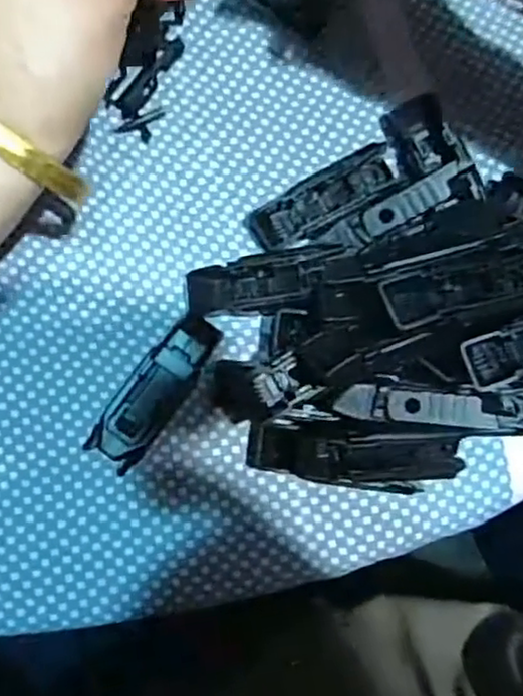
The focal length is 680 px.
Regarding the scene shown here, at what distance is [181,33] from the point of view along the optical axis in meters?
0.29

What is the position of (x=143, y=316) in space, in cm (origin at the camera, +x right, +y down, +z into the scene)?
(-4.8, -1.3, 27.1)

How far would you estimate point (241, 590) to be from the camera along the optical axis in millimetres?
264

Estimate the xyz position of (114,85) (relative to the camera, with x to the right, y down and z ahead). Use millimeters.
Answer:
(-62, -111, 281)

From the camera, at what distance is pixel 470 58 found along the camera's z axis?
0.988 ft

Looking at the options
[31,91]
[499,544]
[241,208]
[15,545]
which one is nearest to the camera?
[31,91]

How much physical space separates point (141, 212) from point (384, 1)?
14.6 centimetres

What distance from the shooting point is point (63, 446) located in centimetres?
26.2

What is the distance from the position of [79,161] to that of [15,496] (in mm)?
136

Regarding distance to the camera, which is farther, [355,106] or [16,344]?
[355,106]

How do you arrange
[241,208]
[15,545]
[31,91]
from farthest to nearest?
[241,208]
[15,545]
[31,91]

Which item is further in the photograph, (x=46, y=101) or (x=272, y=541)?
(x=272, y=541)

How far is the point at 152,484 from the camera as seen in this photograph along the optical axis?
0.26 meters

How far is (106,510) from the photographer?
0.859 feet

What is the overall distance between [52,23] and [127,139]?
9.9cm

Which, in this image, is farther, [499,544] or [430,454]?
[499,544]

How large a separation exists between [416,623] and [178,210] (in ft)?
0.69

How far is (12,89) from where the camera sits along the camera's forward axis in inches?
7.13

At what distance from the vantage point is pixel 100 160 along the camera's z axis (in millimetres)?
276

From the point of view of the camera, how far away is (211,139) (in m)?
0.28

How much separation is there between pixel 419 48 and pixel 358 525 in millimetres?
208

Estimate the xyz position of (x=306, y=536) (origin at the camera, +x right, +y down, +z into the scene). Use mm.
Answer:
(18, 74, 269)

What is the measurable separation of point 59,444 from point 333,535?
0.11m
